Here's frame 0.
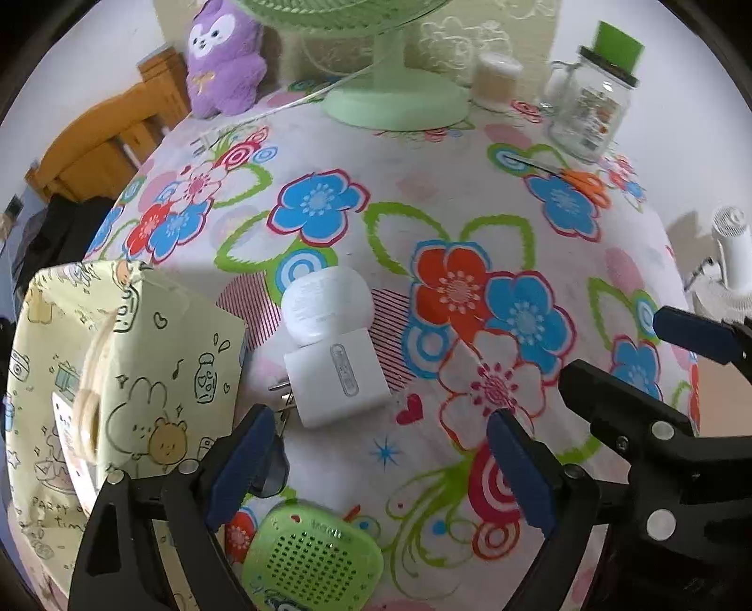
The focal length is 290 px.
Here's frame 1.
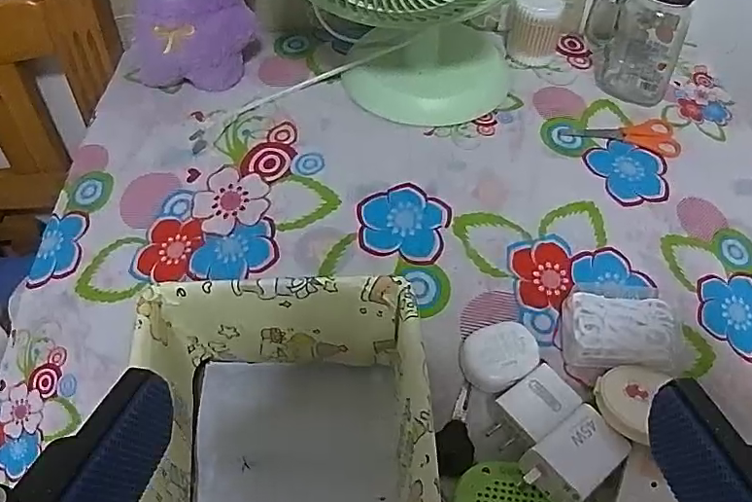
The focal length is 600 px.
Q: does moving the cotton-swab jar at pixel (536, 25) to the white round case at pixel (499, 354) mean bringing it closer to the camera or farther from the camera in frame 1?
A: Closer
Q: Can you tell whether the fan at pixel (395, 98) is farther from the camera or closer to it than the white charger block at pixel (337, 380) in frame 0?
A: Farther
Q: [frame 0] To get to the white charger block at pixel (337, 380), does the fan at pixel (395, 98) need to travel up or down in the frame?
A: Down
